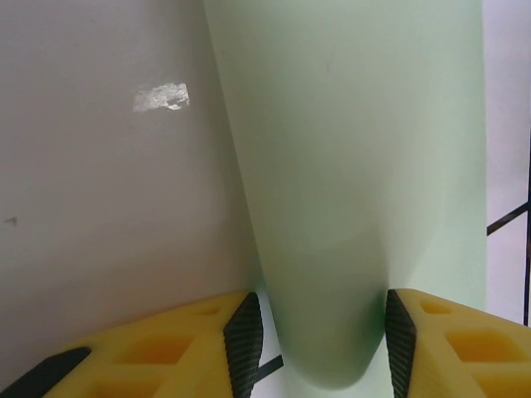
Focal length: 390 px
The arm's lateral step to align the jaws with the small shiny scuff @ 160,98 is 0.03 meters left.
